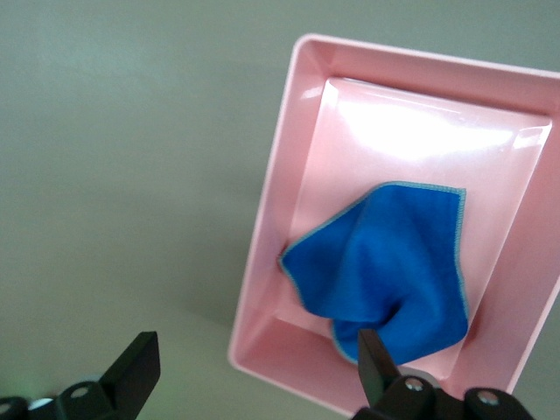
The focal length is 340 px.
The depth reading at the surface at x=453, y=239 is 35.2 centimeters.
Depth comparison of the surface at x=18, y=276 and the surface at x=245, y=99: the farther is the surface at x=18, y=276.
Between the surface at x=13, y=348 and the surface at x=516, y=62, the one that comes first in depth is the surface at x=516, y=62.
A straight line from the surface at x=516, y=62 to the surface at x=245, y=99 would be 27.3 centimeters long.
